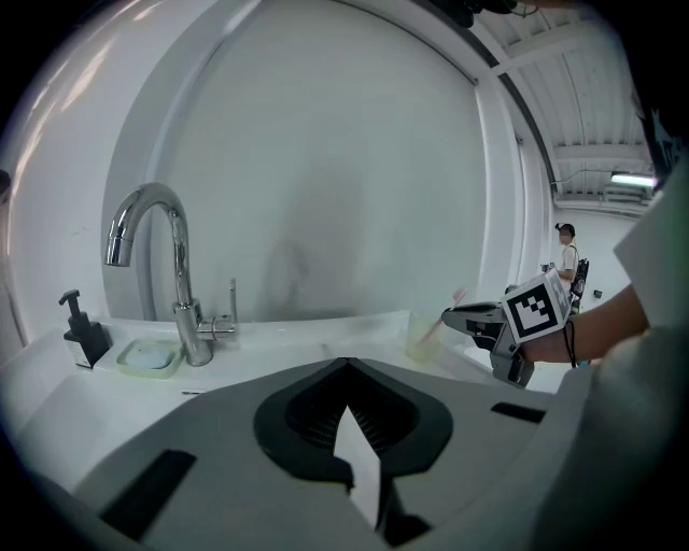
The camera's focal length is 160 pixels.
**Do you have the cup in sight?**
Yes

